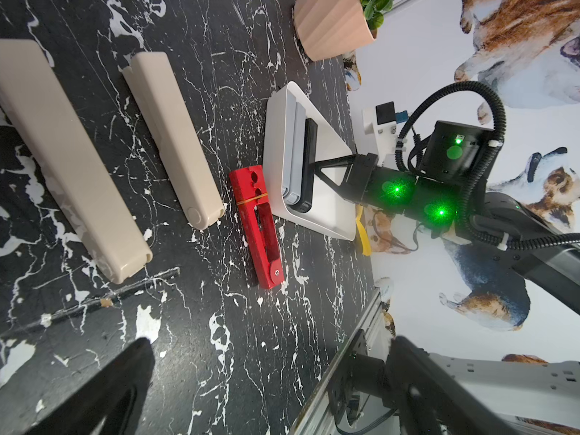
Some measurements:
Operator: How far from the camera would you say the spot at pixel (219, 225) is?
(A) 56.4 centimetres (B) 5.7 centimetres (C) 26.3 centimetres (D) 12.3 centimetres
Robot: (C) 26.3 centimetres
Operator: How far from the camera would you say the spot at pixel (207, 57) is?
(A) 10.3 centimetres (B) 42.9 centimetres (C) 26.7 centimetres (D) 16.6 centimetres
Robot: (C) 26.7 centimetres
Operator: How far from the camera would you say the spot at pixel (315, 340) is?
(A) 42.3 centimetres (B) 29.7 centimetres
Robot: (A) 42.3 centimetres
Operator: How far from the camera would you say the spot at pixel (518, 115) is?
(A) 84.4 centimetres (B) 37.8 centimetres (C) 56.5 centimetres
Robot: (C) 56.5 centimetres
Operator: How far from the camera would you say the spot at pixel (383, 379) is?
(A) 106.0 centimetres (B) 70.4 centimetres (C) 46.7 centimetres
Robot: (C) 46.7 centimetres
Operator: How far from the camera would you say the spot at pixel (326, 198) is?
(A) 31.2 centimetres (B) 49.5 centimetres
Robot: (B) 49.5 centimetres
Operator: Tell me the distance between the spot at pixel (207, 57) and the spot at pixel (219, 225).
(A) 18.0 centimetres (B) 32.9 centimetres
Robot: (A) 18.0 centimetres
